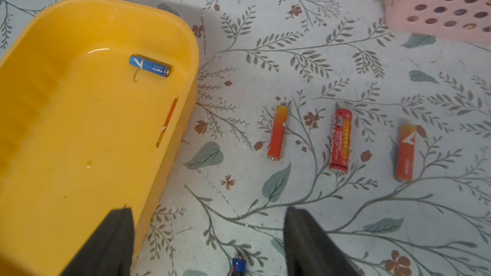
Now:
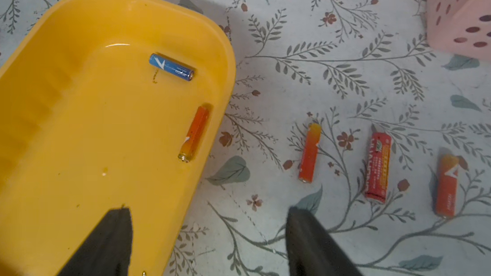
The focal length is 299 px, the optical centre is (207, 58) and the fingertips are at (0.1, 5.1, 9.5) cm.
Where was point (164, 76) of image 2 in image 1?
[143, 75]
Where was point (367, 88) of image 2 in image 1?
[331, 71]
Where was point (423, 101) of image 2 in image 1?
[383, 78]
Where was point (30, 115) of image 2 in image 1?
[19, 118]
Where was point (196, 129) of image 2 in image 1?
[171, 119]
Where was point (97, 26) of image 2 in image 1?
[79, 34]
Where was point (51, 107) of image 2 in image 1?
[39, 110]
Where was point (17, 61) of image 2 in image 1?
[3, 69]
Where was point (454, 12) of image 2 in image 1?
out of view
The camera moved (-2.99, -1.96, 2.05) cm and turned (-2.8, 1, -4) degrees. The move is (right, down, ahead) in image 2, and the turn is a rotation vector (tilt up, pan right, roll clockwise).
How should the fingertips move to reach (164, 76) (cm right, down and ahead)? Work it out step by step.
In image 1: (143, 75)
Lens distortion: small
Without the rotation = (143, 75) rotated by (2.8, -1, 4) degrees = (137, 56)
Shift in x = 137 - 164 = -27 px
Pixels from centre = 137 - 207 = -70 px
Depth = (focal length * move right - pixels from centre * move ahead) / shift = (299 * (-2.99) - (-70) * 2.05) / (-27) = (-894.01 - (-143.5)) / (-27) = -750.51 / (-27) = 27.8 cm
Right of the camera = (x - centre x) * depth / focal length = (164 - 207) * 27.8 / 299 = -4.0 cm
Down from the camera = (y - centre y) * depth / focal length = (76 - 58) * 27.8 / 299 = 1.7 cm
Offset = (right, down, depth) - fingertips = (-4.0, 1.7, 27.8) - (0.1, 5.1, 9.5) = (-4.1, -3.4, 18.3) cm
Between the fingers? no
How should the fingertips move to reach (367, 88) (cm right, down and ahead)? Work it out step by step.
In image 1: (331, 71)
Lens distortion: small
Without the rotation = (331, 71) rotated by (2.8, -1, 4) degrees = (324, 65)
Shift in x = 324 - 367 = -43 px
Pixels from centre = 324 - 207 = 117 px
Depth = (focal length * move right - pixels from centre * move ahead) / shift = (299 * (-2.99) - 117 * 2.05) / (-43) = (-894.01 - 239.85) / (-43) = -1133.86 / (-43) = 26.4 cm
Right of the camera = (x - centre x) * depth / focal length = (367 - 207) * 26.4 / 299 = 14.1 cm
Down from the camera = (y - centre y) * depth / focal length = (88 - 58) * 26.4 / 299 = 2.6 cm
Offset = (right, down, depth) - fingertips = (14.1, 2.6, 26.4) - (0.1, 5.1, 9.5) = (14.0, -2.5, 16.9) cm
Between the fingers? no
